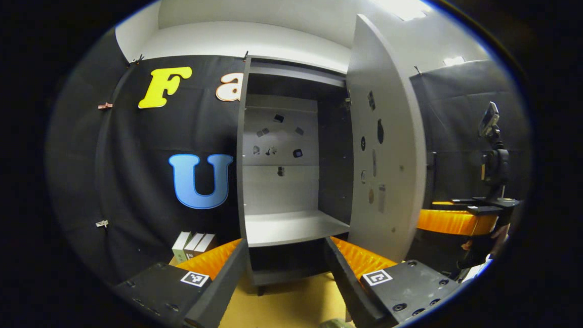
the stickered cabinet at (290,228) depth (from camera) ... 0.513 m
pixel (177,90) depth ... 0.685 m
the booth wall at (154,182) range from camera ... 0.624 m
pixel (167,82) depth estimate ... 0.647 m
